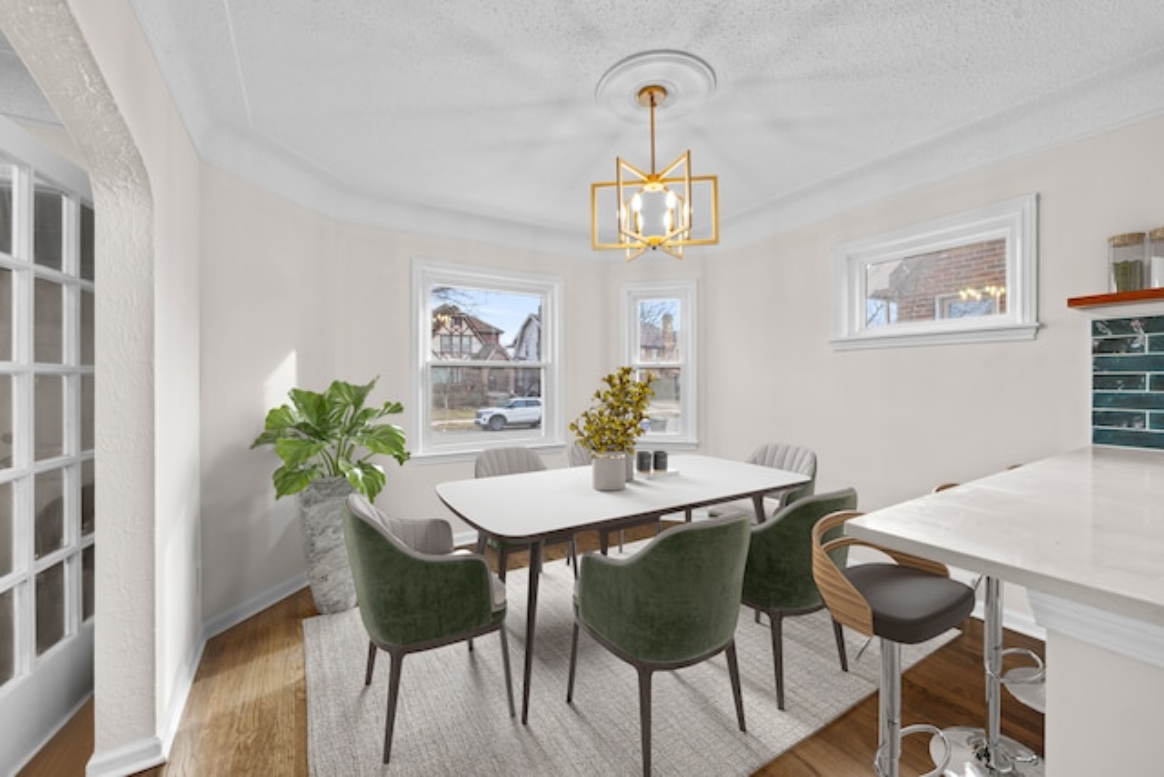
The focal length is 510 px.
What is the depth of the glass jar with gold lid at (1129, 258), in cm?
224.9
